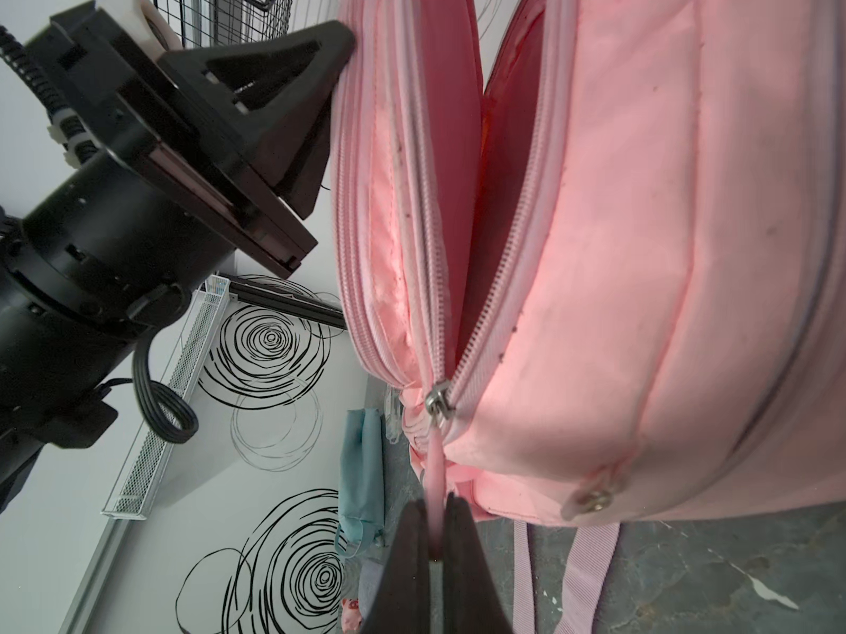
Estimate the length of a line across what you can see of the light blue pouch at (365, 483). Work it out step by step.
Actual size ~ 6.8 cm
Opposite edges: (340, 482), (383, 484)
Size in the image = sqrt((383 - 340)**2 + (484 - 482)**2) = 43 px
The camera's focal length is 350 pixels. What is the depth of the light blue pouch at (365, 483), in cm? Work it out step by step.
Distance = focal length * actual size / size in the image = 350 * 6.8 / 43 = 55.3 cm
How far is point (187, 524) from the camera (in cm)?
65.6
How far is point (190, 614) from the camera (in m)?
0.602
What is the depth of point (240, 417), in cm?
77.7
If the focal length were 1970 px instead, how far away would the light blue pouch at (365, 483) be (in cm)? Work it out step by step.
Distance = focal length * actual size / size in the image = 1970 * 6.8 / 43 = 311.5 cm
